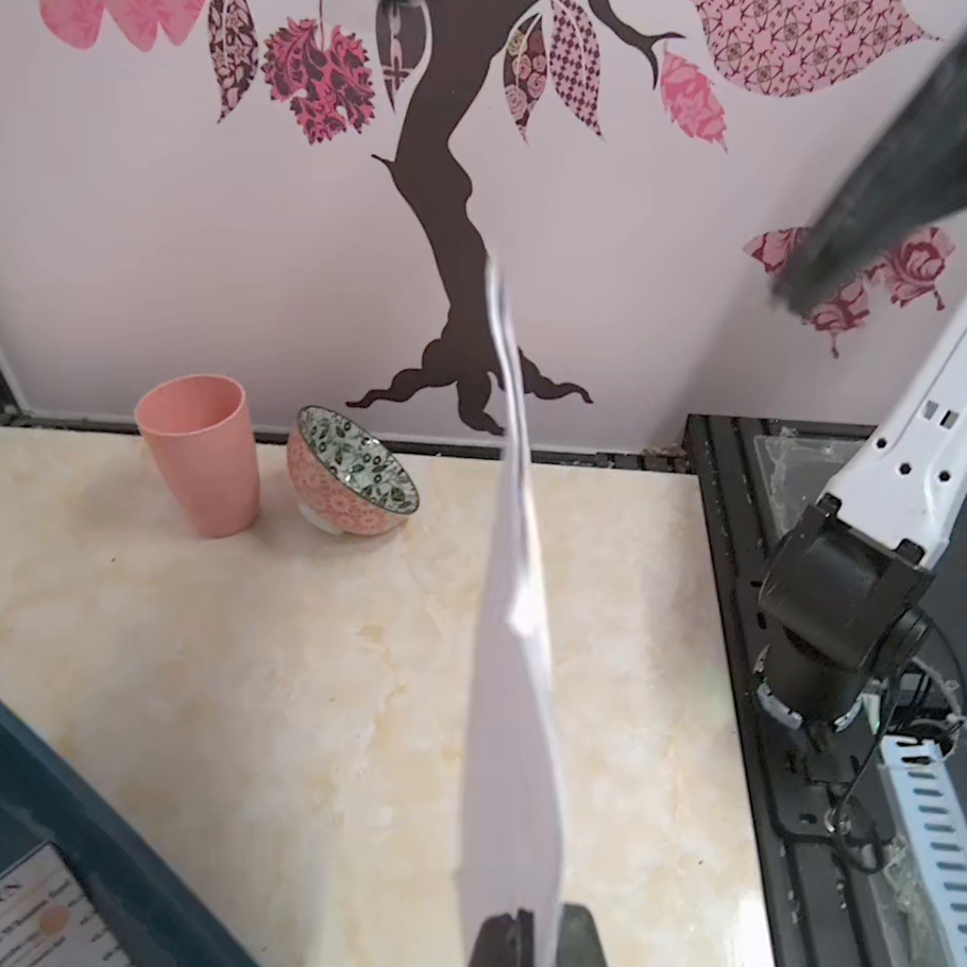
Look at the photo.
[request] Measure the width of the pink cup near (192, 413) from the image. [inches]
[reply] 3.0 inches.
